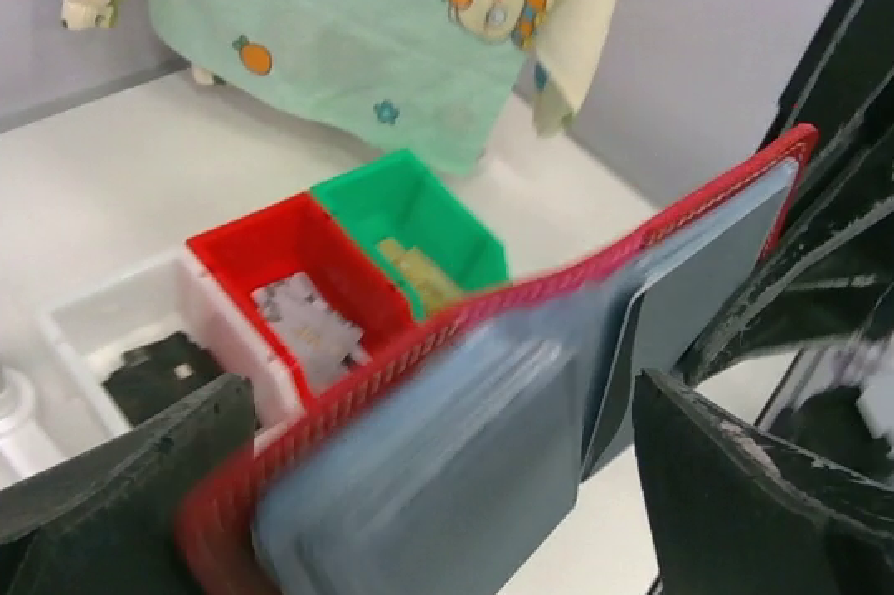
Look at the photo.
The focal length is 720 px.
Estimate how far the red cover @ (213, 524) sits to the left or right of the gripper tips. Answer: 35mm left
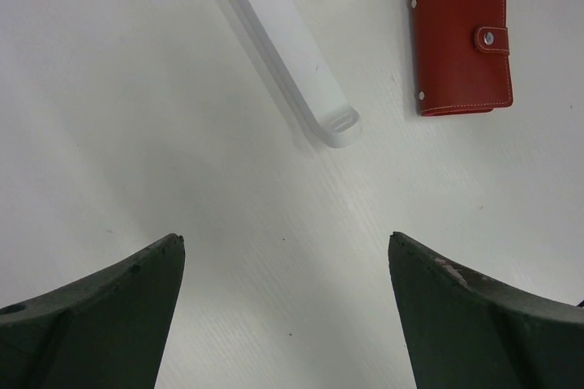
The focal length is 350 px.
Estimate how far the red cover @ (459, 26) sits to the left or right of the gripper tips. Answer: 132mm right
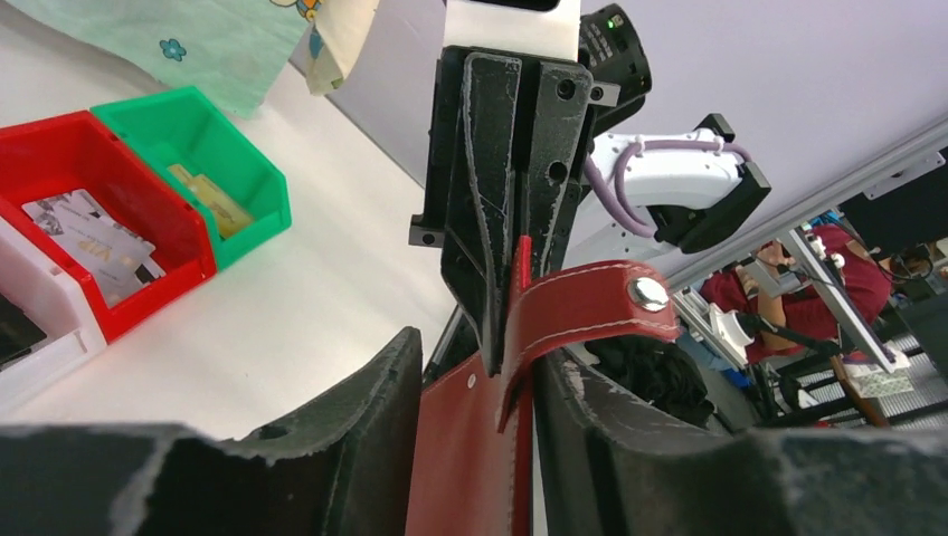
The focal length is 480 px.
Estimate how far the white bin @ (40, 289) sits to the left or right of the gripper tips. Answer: 331mm left
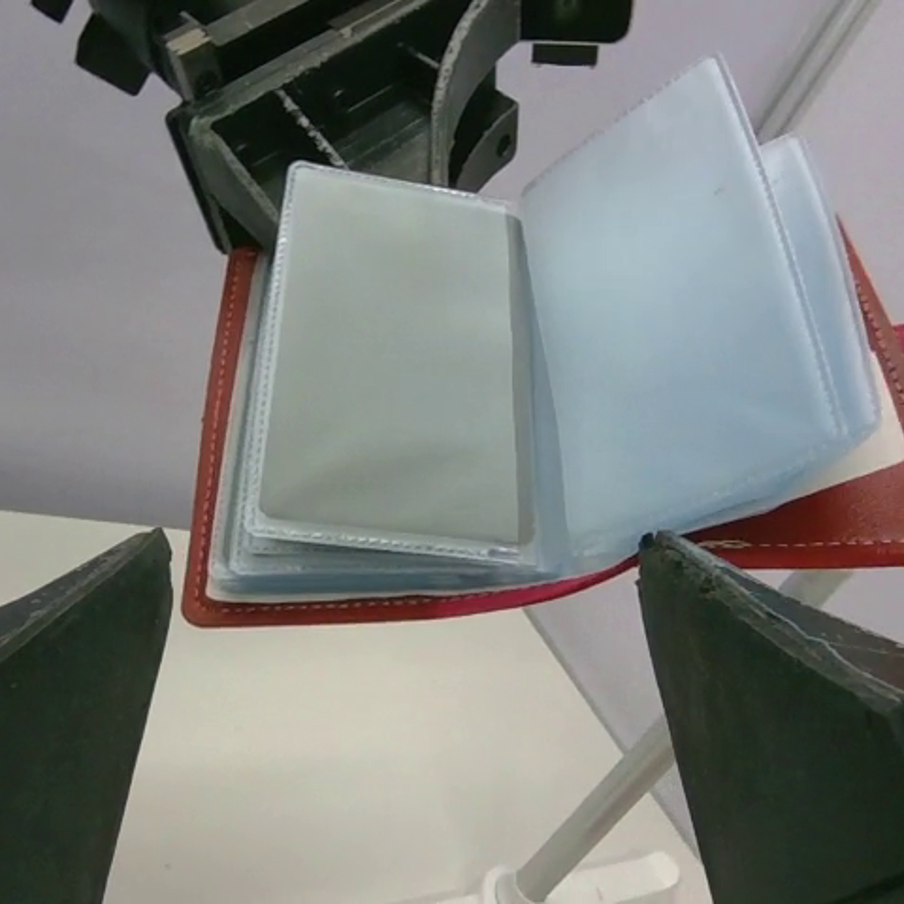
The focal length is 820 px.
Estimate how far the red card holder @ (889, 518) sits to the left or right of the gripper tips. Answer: 98mm right
